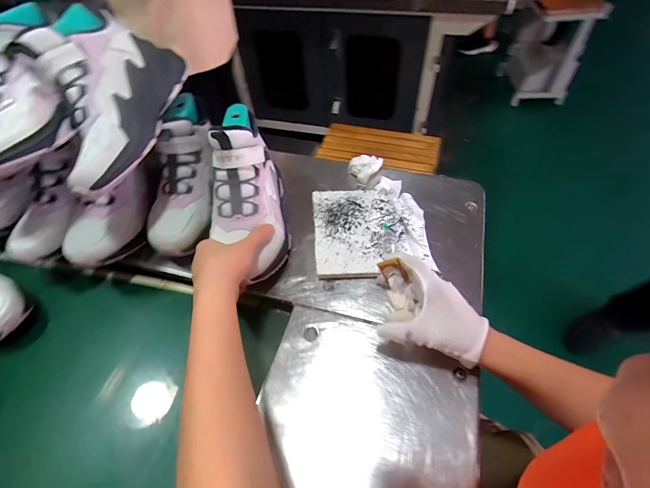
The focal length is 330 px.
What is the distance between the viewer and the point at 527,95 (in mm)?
1986

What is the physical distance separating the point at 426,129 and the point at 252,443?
1645 mm

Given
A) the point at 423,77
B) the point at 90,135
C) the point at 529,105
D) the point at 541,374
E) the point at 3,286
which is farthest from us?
the point at 529,105

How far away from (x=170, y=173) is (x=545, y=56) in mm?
2530

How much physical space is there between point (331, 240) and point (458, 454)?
0.362 metres

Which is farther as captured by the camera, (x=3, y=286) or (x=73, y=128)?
(x=3, y=286)

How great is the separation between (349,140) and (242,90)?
0.808 metres

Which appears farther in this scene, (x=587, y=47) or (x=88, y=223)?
(x=587, y=47)

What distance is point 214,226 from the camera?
0.451 metres

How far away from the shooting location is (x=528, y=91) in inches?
77.42

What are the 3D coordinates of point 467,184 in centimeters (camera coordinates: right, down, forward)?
(23.8, -9.9, 55.7)

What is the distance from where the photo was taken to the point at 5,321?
460 mm

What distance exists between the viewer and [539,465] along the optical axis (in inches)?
10.33

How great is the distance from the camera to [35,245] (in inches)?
18.35

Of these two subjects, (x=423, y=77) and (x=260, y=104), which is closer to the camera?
(x=423, y=77)

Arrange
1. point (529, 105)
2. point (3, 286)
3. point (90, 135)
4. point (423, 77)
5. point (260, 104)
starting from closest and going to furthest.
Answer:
point (90, 135) → point (3, 286) → point (423, 77) → point (260, 104) → point (529, 105)

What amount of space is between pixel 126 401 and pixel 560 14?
245.1cm

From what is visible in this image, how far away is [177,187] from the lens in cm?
48.4

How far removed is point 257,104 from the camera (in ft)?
5.664

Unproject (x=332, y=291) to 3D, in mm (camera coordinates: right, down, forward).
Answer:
(10, 65, 457)

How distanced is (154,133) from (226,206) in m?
0.130

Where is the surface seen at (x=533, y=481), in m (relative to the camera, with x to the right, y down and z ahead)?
(0.160, 0.182, 0.257)

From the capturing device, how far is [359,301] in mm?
445
